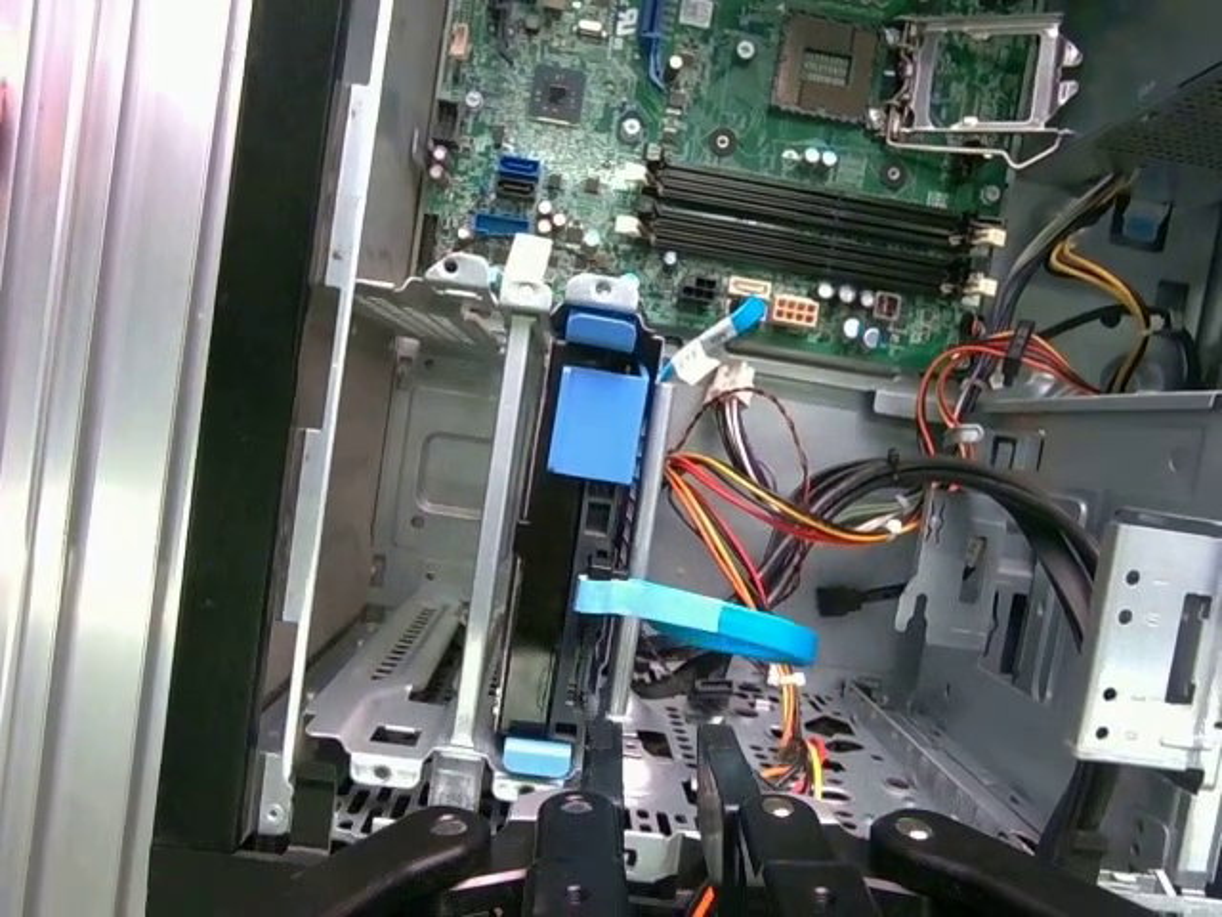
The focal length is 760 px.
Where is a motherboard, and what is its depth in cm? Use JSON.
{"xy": [694, 148], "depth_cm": 31.8}
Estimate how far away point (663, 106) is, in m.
0.317
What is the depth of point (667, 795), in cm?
21.6
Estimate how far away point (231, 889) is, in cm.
16.8
